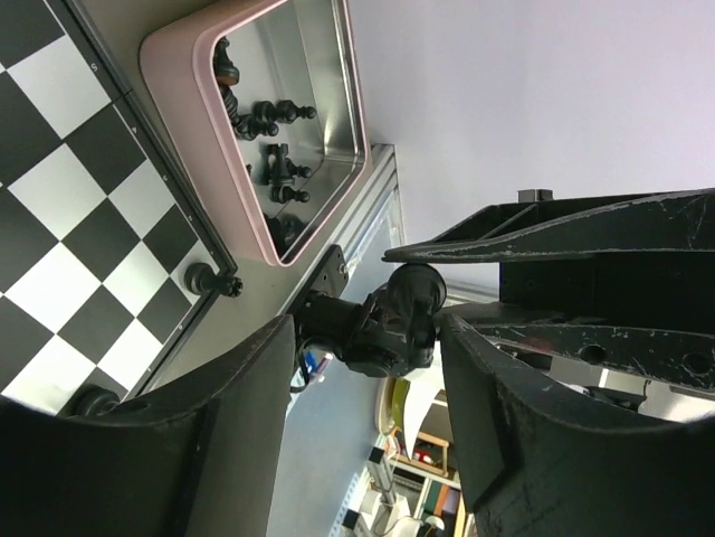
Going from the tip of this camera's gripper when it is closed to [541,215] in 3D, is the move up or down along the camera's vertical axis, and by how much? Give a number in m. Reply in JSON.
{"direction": "up", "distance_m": 0.044}

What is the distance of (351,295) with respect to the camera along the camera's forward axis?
2.100 ft

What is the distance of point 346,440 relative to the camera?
73.0 centimetres

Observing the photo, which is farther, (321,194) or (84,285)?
(321,194)

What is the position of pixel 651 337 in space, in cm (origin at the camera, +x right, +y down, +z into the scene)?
(10.7, 2.5, 16.0)

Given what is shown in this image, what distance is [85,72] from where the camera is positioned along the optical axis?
0.220 m

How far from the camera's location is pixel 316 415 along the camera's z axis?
0.604 meters

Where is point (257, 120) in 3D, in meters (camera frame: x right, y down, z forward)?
(-0.088, -0.123, 0.361)

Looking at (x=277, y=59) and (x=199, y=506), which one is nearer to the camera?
(x=199, y=506)

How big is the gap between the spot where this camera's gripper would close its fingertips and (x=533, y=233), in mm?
75

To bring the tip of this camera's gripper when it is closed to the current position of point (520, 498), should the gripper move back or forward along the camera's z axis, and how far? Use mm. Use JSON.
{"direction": "back", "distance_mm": 79}

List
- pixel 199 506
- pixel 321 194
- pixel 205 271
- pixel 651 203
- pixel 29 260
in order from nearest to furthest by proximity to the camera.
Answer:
pixel 199 506 → pixel 651 203 → pixel 29 260 → pixel 205 271 → pixel 321 194

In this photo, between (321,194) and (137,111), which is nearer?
(137,111)

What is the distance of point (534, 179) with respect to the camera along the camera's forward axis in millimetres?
633

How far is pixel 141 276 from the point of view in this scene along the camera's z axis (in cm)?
27.5

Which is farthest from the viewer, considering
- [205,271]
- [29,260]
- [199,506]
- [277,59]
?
[277,59]

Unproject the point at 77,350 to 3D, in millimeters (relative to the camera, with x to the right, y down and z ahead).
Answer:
(-162, 46, 244)

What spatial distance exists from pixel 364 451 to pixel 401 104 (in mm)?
621

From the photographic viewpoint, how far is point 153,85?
27.2 cm

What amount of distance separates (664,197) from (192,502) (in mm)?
172

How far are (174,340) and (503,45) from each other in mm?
487

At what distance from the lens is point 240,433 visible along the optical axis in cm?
8.8

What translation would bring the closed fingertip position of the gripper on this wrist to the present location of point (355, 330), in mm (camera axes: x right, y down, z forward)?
(-9, 44, 299)

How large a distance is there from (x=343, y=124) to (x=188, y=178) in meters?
0.199

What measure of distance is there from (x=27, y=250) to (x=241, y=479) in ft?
0.632

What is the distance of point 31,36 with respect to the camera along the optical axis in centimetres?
19.6

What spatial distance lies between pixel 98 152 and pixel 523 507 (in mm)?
257
